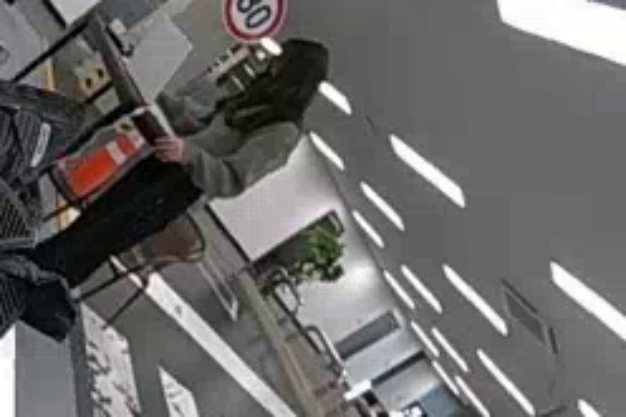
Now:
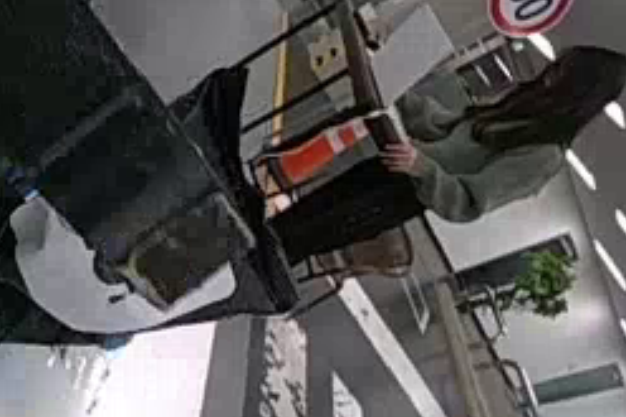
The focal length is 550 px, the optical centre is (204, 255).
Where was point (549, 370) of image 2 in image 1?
[343, 329]
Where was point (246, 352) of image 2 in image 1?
[69, 364]
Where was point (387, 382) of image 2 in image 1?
[212, 368]
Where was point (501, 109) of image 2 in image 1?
[243, 98]
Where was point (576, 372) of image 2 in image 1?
[364, 325]
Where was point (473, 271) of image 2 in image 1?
[266, 258]
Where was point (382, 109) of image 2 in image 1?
[145, 106]
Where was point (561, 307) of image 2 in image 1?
[339, 271]
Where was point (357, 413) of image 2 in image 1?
[189, 400]
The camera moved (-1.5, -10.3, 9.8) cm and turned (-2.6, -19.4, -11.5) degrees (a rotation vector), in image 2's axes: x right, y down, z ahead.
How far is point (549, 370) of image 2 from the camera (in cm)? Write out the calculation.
Match in image 1: (343, 329)
Lens distortion: small
Without the rotation = (343, 329) rotated by (2.6, 19.4, 11.5) degrees = (547, 364)
Parallax in y = 364 - 370 = -6 px, too small to triangulate
Depth by eye ≈ 685.5 cm
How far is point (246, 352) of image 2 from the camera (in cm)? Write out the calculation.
Match in image 1: (69, 364)
Lens distortion: small
Without the rotation = (69, 364) rotated by (2.6, 19.4, 11.5) degrees = (241, 326)
Parallax in y = 326 - 352 = -26 px
Pixels from centre = 326 - 255 = 71 px
Depth = (focal length * move down - pixels from centre * move ahead) / parallax = (550 * (-10.3) - 71 * 9.8) / (-26) = (-5665 - 695.8) / (-26) = -6360.8 / (-26) = 244.6 cm
